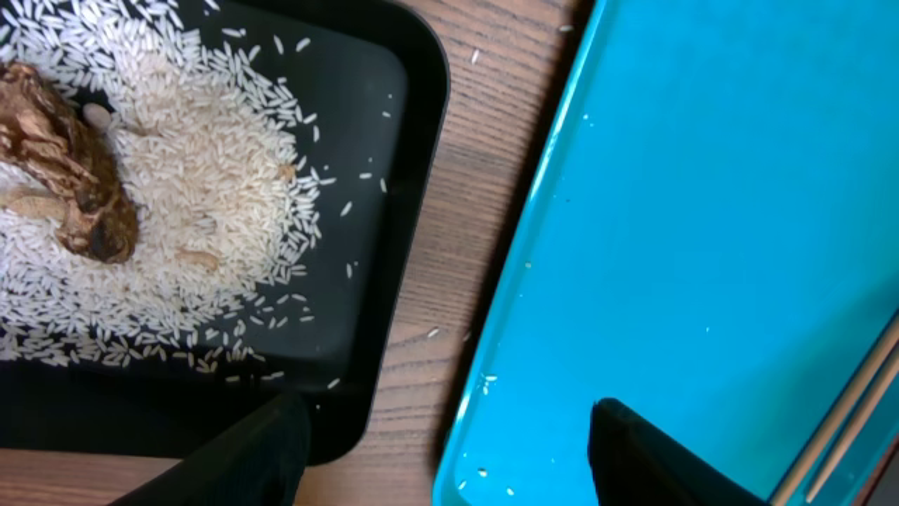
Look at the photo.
Pointing the TCP at the brown food scrap @ column 51, row 146 means moving it in the image up.
For alignment with the brown food scrap @ column 51, row 146, the direction of travel is left.
Distance from the fingertips to the teal tray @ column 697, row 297: 21 centimeters.
The brown food scrap @ column 51, row 146 has a depth from the camera of 15 centimeters.
